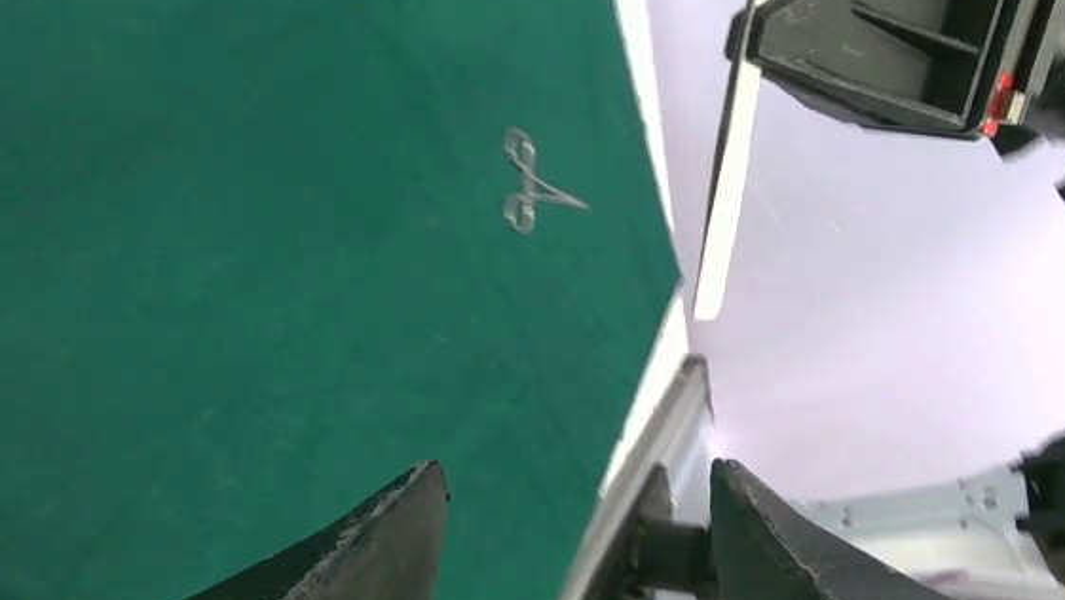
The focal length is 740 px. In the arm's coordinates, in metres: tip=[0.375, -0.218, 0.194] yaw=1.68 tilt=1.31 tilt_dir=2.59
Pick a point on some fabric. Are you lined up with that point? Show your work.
Fabric: at (276, 300)
Going straight down, the gripper lands at: (33, 430)
Error right in the picture ≈ 0.089 m
Error up in the picture ≈ 0.045 m
Picture right, in the arm's axes = (cos(yaw), sin(yaw)) = (cos(1.68), sin(1.68)) = (-0.109, 0.994)
Picture up, in the arm's axes = (-sin(yaw), cos(yaw)) = (-0.994, -0.109)
Move = error right × picture right + error up × picture up = 0.089 × (-0.109, 0.994) + 0.045 × (-0.994, -0.109) = (-0.054, 0.084) m
Goal = tip + move = (0.375, -0.218) + (-0.054, 0.084) = (0.321, -0.134) m
Distance to move = √((-0.054)² + 0.084²) = 0.100 m
Lined up (within 0.02 m)? 0.100 ≥ 0.02, so no
